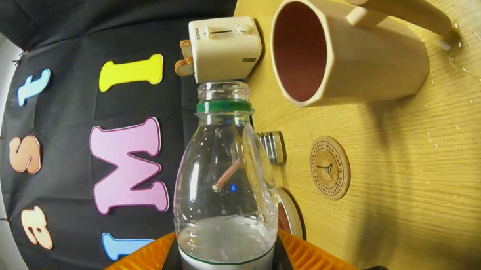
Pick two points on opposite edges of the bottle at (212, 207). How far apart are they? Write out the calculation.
Physical size ≈ 5.5 cm
Opposite edges: (173, 207), (277, 207)
Size in the image = 277 - 173 = 104 px
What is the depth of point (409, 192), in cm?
15.7
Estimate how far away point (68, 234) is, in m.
0.598
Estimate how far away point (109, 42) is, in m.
0.797
